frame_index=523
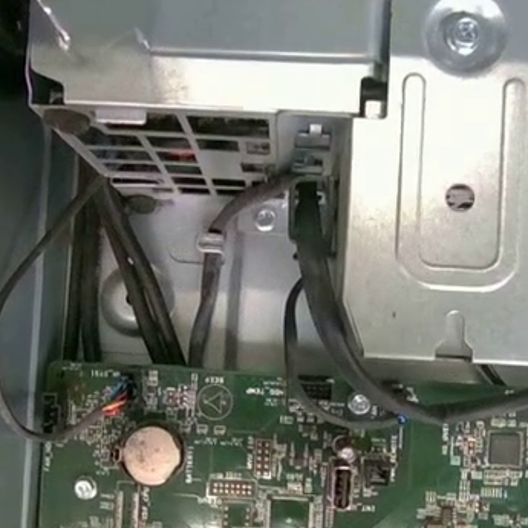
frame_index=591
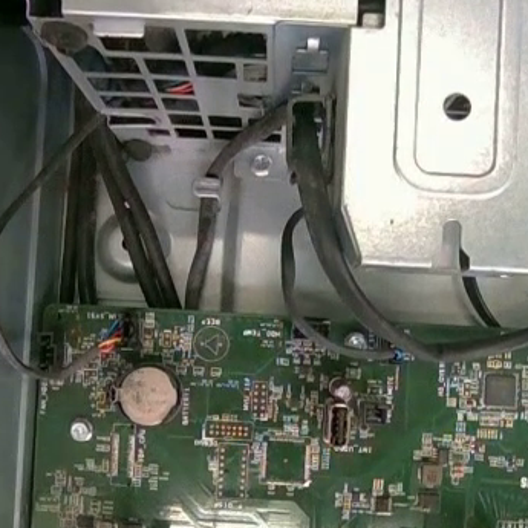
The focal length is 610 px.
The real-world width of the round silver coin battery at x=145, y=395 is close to 0.022 metres.
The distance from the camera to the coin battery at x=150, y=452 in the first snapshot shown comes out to 0.207 metres.
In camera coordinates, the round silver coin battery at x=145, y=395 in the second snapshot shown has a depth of 0.207 metres.
